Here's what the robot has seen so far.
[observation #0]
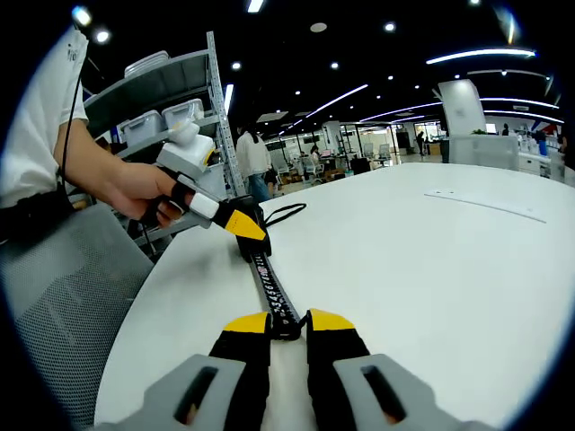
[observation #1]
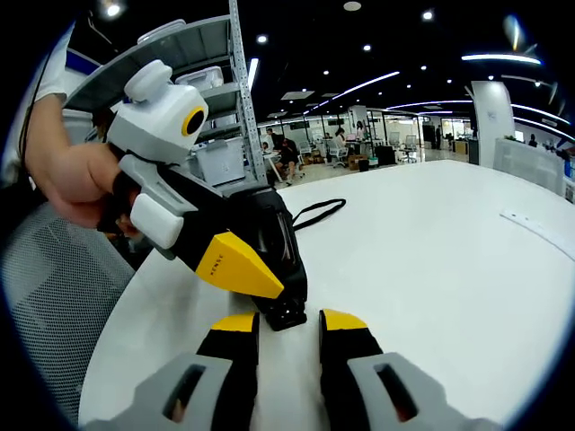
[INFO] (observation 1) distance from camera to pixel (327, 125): 5.2 m
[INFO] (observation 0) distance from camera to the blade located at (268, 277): 0.2 m
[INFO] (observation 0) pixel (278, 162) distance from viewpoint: 5.7 m
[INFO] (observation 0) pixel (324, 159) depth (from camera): 4.9 m
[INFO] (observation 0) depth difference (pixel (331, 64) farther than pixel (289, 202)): 1.9 m
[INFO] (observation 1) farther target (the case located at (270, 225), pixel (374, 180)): pixel (374, 180)
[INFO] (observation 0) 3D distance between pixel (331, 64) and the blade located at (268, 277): 3.8 m
